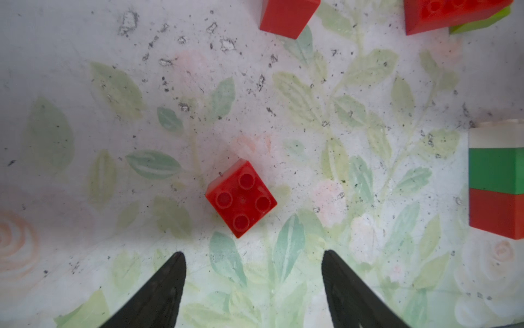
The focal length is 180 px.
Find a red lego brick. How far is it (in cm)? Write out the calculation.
Position in the image: (239, 195)
Opposite edges: (219, 213), (261, 181)
Apparent size = sqrt((261 - 219)^2 + (213 - 181)^2) = 53 px
True size ≈ 3.0 cm
Distance = focal length * true size / apparent size = 180 * 3.0 / 53 = 10.2 cm
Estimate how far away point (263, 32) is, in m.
0.148
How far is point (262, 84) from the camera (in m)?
0.148
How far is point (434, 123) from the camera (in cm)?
18.1
